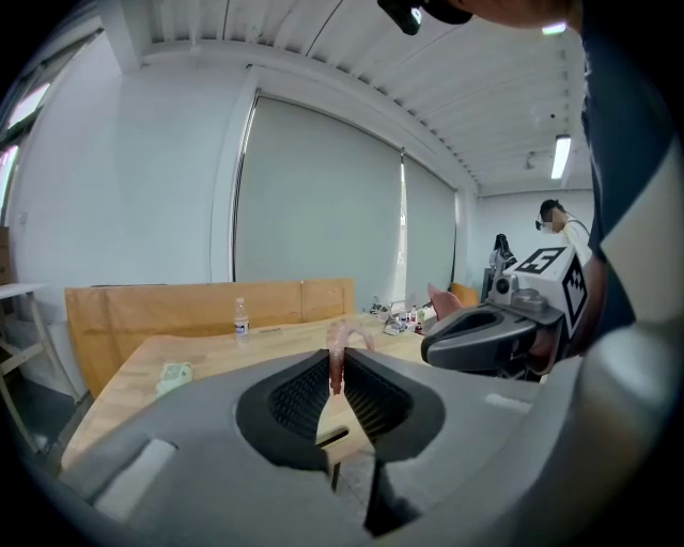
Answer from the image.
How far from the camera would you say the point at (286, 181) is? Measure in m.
about 1.155 m
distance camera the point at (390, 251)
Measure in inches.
about 74.6 in
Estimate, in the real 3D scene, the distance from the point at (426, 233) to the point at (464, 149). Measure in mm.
about 1715 mm
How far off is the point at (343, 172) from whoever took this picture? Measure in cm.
about 143.5 cm
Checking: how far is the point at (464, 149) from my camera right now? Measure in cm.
about 195.2 cm
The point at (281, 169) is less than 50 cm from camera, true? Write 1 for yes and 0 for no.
0
